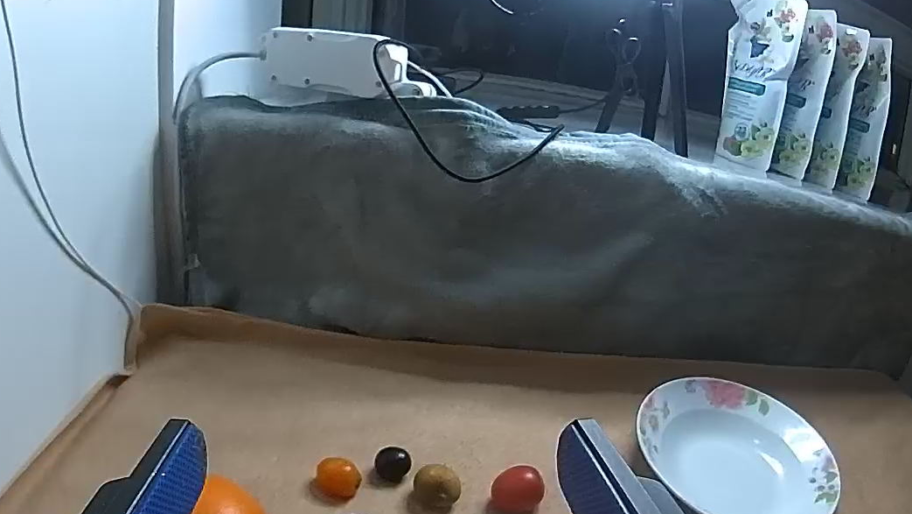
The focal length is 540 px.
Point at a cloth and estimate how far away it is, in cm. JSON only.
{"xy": [316, 215], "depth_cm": 43.5}
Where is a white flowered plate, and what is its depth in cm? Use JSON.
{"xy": [730, 448], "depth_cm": 34.5}
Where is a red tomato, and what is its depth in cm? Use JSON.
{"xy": [516, 488], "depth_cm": 30.2}
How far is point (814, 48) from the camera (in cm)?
46.2
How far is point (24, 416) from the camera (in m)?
0.282
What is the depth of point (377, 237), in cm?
42.3
